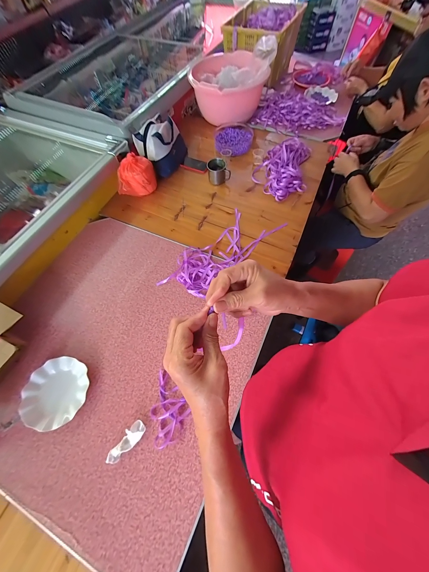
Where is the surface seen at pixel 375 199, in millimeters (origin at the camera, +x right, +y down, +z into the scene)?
(588, -315, 762)

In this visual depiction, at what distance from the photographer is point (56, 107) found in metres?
0.99

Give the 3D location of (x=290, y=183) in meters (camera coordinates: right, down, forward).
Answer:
(0.316, -0.429, 0.871)

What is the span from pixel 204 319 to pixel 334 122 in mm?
1298

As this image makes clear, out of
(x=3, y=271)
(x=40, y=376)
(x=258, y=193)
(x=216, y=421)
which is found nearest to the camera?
(x=216, y=421)

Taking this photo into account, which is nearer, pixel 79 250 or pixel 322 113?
pixel 79 250

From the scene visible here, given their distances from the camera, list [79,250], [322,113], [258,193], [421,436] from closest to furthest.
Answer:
[421,436], [79,250], [258,193], [322,113]

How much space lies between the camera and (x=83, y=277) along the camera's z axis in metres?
0.77

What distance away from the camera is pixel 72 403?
58.1 centimetres

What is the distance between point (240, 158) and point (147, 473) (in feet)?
4.02

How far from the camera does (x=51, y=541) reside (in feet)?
1.58

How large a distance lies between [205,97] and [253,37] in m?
0.51

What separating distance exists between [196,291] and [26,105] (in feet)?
4.18

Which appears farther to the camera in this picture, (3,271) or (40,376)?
(3,271)

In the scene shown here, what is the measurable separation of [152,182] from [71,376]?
787mm

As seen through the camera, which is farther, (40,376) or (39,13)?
(39,13)

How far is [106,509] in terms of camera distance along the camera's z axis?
1.619 feet

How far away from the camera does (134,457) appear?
53.4 cm

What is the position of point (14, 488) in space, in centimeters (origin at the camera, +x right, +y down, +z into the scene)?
(-48.9, 49.5, 51.0)

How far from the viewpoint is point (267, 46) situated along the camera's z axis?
96.4 centimetres

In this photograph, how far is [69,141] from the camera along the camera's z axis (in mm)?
999

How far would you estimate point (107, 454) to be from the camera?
537 mm

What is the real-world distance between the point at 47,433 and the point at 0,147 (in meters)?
1.41
